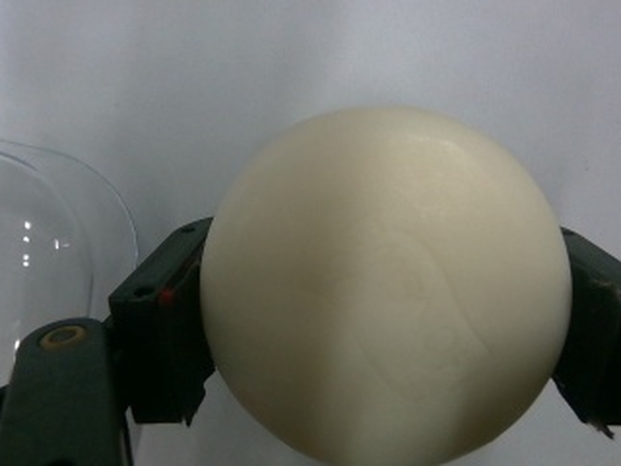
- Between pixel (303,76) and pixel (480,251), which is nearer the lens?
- Pixel (480,251).
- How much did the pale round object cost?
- I can't tell its price from the photo.
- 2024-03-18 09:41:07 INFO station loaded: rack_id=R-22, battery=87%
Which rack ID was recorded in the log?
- R-22
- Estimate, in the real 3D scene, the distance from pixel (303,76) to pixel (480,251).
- 6.0cm.
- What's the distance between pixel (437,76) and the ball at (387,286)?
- 6.0cm.
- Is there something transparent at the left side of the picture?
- Yes, a clear, curved object is partly visible at the left edge.
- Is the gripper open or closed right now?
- Open, around the round object
